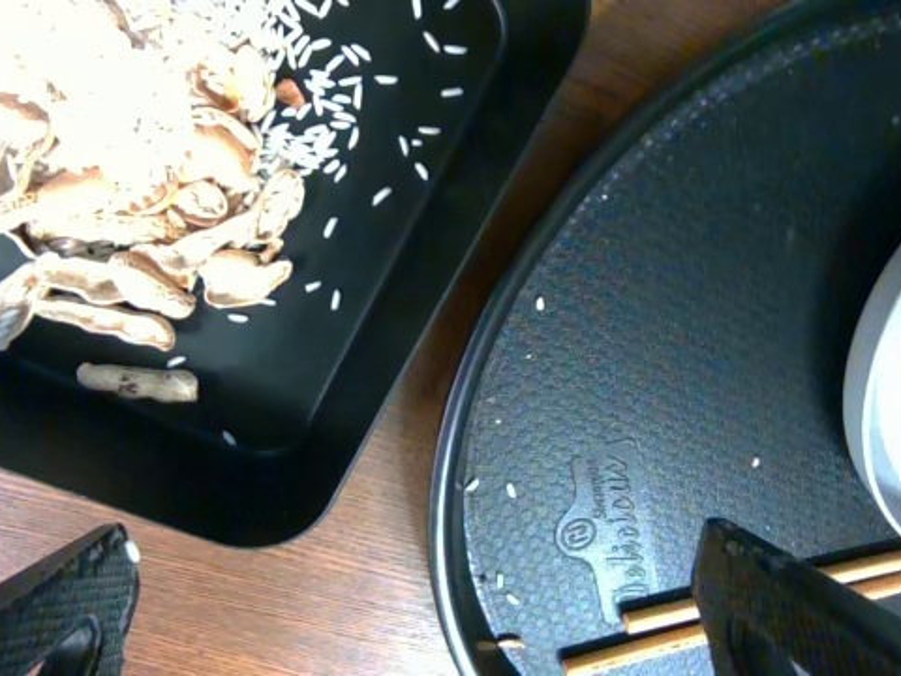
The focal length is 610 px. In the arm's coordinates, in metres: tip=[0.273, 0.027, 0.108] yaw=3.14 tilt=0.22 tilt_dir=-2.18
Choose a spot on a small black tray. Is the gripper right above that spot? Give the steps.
Small black tray: pixel (295, 368)
Going straight down, the gripper lands at: (376, 366)
Gap right in the picture: about -0.027 m
Gap up in the picture: about -0.010 m
Picture right, in the arm's axes = (cos(yaw), sin(yaw)) = (cos(3.14), sin(3.14)) = (-1.000, 0.002)
Picture up, in the arm's axes = (-sin(yaw), cos(yaw)) = (-0.002, -1.000)
Move = gap right * picture right + gap up * picture up = -0.027 * (-1.000, 0.002) + (-0.010) * (-0.002, -1.000) = (0.027, 0.010) m
Target = tip + move = (0.273, 0.027) + (0.027, 0.010) = (0.300, 0.037) m
Distance to move = sqrt(0.027^2 + 0.010^2) = 0.029 m
Lined up (within 0.02 m)? 0.029 >= 0.02, so no
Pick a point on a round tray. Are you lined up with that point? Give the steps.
Round tray: pixel (641, 421)
Going straight down, the gripper lands at: (376, 366)
Gap right in the picture: about 0.102 m
Gap up in the picture: about -0.035 m
Picture right, in the arm's axes = (cos(yaw), sin(yaw)) = (cos(3.14), sin(3.14)) = (-1.000, 0.002)
Picture up, in the arm's axes = (-sin(yaw), cos(yaw)) = (-0.002, -1.000)
Move = gap right * picture right + gap up * picture up = 0.102 * (-1.000, 0.002) + (-0.035) * (-0.002, -1.000) = (-0.102, 0.035) m
Target = tip + move = (0.273, 0.027) + (-0.102, 0.035) = (0.171, 0.062) m
Distance to move = sqrt((-0.102)^2 + 0.035^2) = 0.108 m
Lined up (within 0.02 m)? 0.108 >= 0.02, so no
